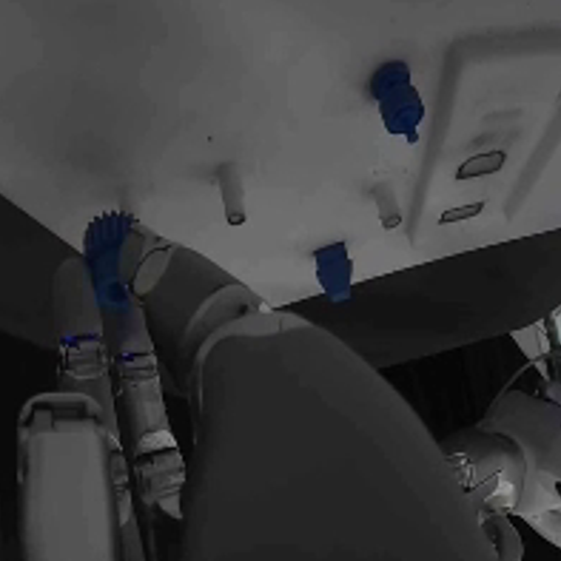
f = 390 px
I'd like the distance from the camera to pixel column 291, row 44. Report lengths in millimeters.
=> About 109 mm.
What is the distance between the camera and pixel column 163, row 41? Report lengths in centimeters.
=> Looks like 9.6 cm.
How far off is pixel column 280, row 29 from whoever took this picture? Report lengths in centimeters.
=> Its depth is about 10.4 cm.
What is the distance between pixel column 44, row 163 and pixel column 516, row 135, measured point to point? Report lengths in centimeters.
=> Estimated: 18.4 cm.
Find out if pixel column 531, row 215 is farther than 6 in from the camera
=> yes
